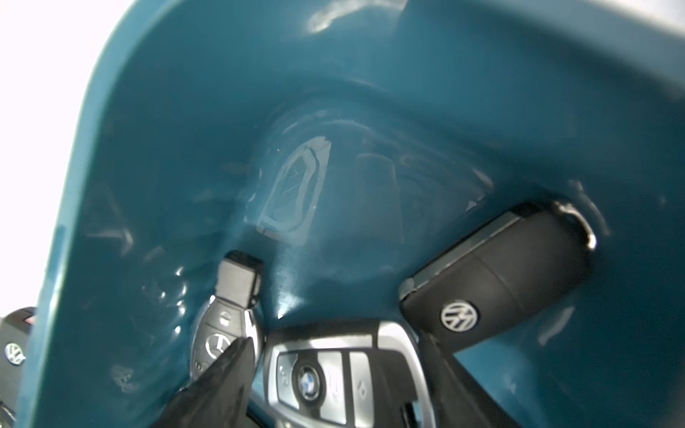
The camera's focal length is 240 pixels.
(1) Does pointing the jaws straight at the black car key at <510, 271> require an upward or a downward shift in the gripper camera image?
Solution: up
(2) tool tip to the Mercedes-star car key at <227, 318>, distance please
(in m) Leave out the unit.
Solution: 0.052
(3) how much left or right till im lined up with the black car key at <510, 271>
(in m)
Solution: 0.062 right
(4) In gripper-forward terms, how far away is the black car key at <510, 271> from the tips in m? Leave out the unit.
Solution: 0.005
